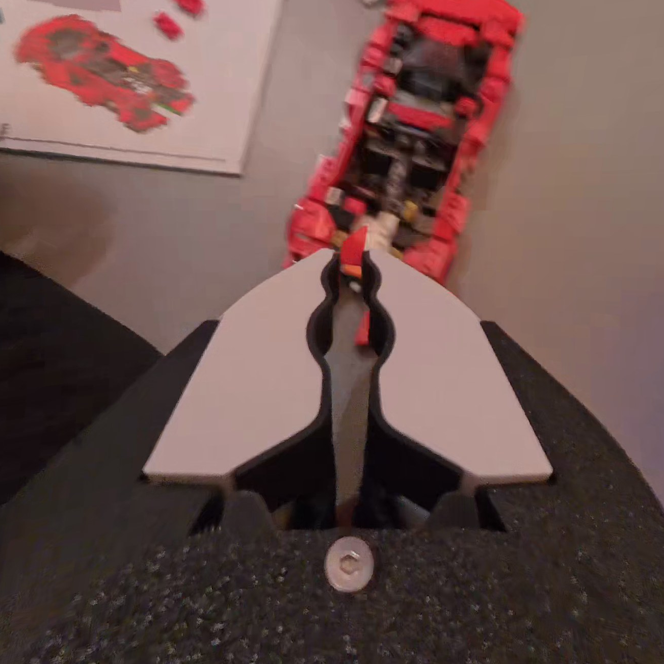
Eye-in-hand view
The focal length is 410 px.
For my depth test, please say which of the spot at pixel x=533, y=439 and the spot at pixel x=289, y=338 is the farther object.
1: the spot at pixel x=533, y=439 2: the spot at pixel x=289, y=338
2
For my depth test, please say which of the spot at pixel x=262, y=81 and the spot at pixel x=478, y=540 is the farther object.
1: the spot at pixel x=478, y=540 2: the spot at pixel x=262, y=81
2
Find the distance between the spot at pixel x=92, y=164 and the camera.
1: 8.4 inches 2: 4.5 inches
1
